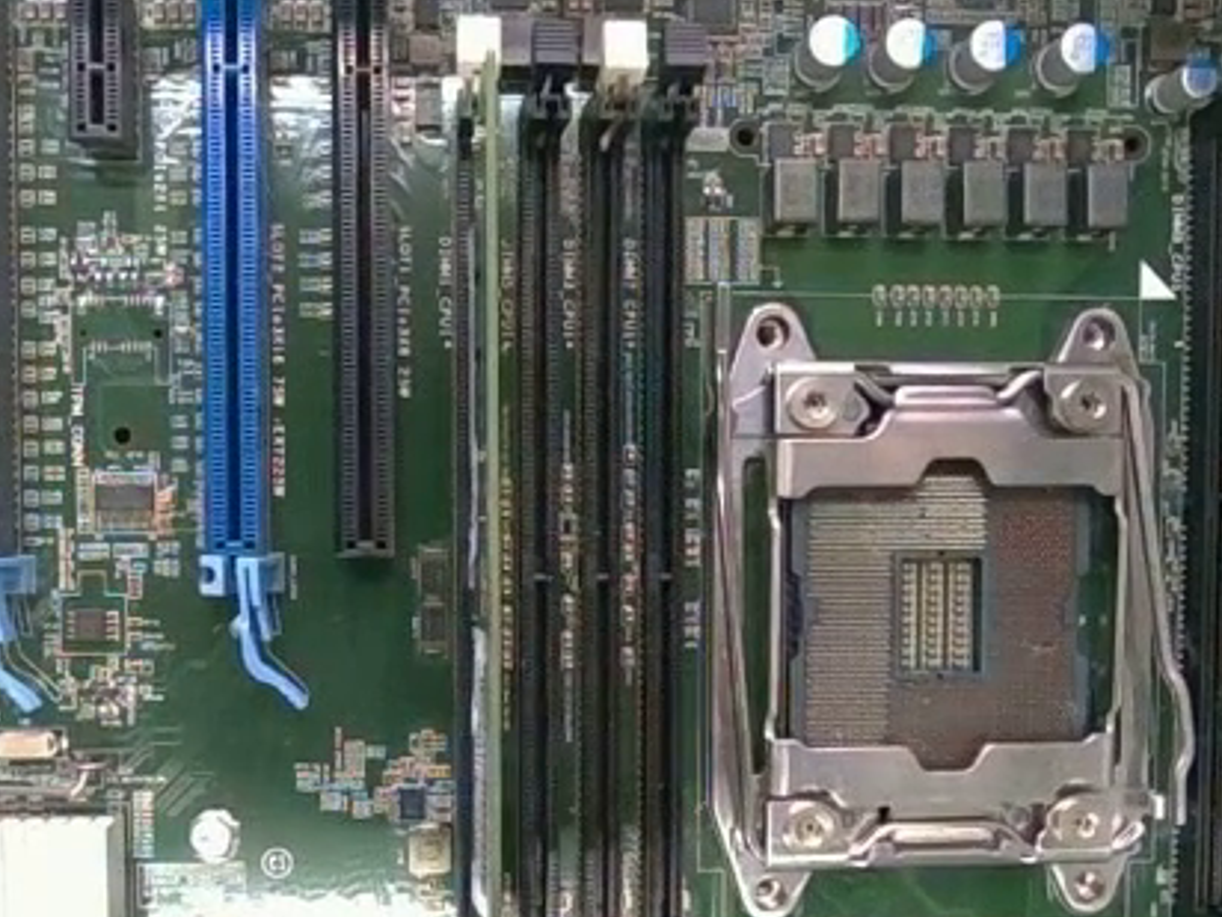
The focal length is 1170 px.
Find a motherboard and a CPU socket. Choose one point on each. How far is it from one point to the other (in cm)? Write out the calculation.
Motherboard: pixel (280, 437), depth ≈ 19.2 cm
CPU socket: pixel (944, 660), depth ≈ 19.5 cm
Gap across the image ≈ 11.7 cm
Depth gap = 19.5 - 19.2 = 0.3 cm
Straight-line distance = sqrt(gap across the image^2 + depth gap^2) = sqrt(11.7^2 + 0.3^2) = 11.7 cm
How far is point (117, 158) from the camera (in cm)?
18.8
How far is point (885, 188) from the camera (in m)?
0.192
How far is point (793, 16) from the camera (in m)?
0.192
